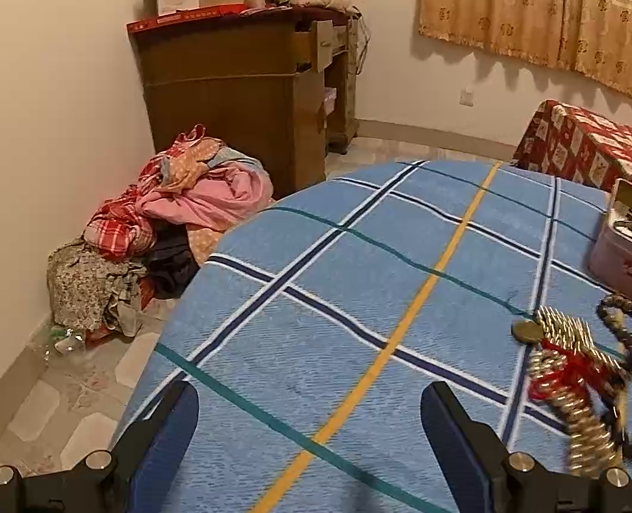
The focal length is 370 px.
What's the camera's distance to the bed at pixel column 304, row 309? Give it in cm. 21.3
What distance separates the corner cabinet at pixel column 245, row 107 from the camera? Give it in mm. 1089
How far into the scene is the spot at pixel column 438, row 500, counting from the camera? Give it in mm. 123
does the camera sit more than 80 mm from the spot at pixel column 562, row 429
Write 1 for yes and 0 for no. 1
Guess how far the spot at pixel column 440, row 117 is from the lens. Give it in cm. 202.9
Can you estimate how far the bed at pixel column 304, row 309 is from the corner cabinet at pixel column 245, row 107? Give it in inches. 40.8
